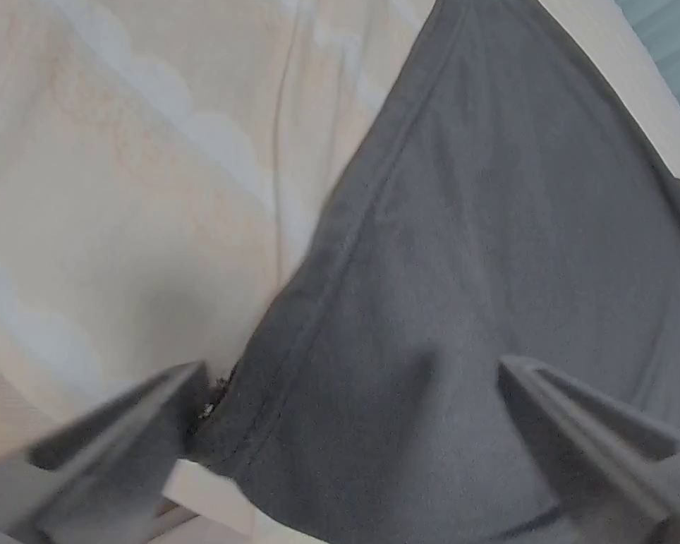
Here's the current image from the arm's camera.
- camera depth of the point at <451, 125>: 0.166 m
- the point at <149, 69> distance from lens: 0.098 m
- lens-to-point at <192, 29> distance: 0.106 m
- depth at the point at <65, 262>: 0.085 m
